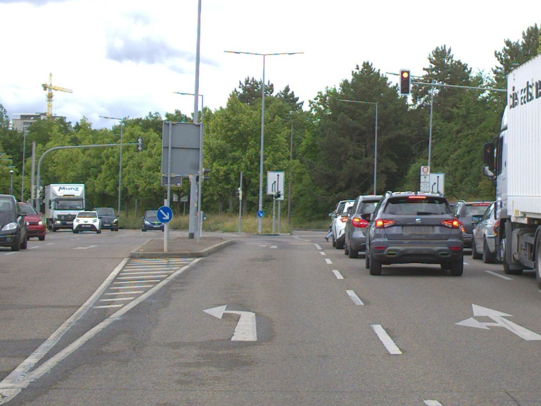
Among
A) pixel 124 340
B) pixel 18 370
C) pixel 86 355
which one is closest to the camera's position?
pixel 18 370

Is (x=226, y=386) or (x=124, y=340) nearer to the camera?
(x=226, y=386)

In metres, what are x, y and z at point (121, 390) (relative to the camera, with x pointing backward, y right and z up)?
(-11.00, -1.12, -1.40)

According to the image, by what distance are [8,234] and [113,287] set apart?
18.4 meters

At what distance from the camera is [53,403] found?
10190 mm

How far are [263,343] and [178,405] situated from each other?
426 centimetres

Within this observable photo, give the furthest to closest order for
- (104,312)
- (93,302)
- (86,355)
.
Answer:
(93,302)
(104,312)
(86,355)

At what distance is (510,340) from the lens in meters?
14.8

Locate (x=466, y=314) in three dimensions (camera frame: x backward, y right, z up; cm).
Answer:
(-1796, 242, -137)

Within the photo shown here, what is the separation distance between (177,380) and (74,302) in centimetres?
811

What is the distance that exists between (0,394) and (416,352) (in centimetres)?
450

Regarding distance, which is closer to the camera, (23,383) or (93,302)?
(23,383)

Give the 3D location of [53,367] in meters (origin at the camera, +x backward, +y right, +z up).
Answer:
(-12.33, -1.82, -1.37)

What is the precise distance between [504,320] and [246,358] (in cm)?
500

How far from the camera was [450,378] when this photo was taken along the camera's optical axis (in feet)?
38.6

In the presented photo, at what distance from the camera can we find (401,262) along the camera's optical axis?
87.3ft

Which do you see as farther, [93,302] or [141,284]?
[141,284]

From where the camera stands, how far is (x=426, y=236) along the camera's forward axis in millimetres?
25767

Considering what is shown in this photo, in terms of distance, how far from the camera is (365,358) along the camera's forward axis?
519 inches

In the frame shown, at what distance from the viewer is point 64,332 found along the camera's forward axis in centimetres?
1545

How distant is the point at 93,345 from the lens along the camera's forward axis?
557 inches

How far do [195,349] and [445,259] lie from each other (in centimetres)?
1263

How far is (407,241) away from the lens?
25864 mm
